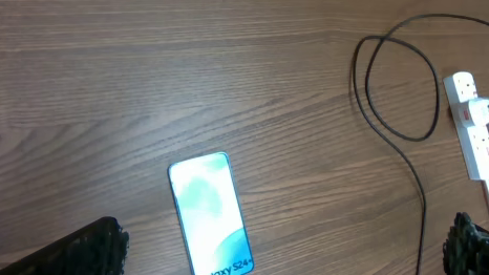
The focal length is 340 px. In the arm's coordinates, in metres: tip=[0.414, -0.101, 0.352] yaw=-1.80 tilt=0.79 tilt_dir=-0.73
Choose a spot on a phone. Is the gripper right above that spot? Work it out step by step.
Phone: pixel (199, 176)
Going straight down, the gripper lands at: (157, 200)
Gap right in the picture ~ 0.047 m
Gap up in the picture ~ 0.029 m
Picture right, in the arm's axes = (cos(yaw), sin(yaw)) = (cos(-1.80), sin(-1.80)) = (-0.227, -0.974)
Picture up, in the arm's axes = (-sin(yaw), cos(yaw)) = (0.974, -0.227)
Move = gap right * picture right + gap up * picture up = 0.047 * (-0.227, -0.974) + 0.029 * (0.974, -0.227) = (0.018, -0.052) m
Target = tip + move = (0.414, -0.101) + (0.018, -0.052) = (0.432, -0.153) m
Distance to move = sqrt(0.018**2 + (-0.052)**2) = 0.055 m
Lined up (within 0.02 m)? 0.055 >= 0.02, so no
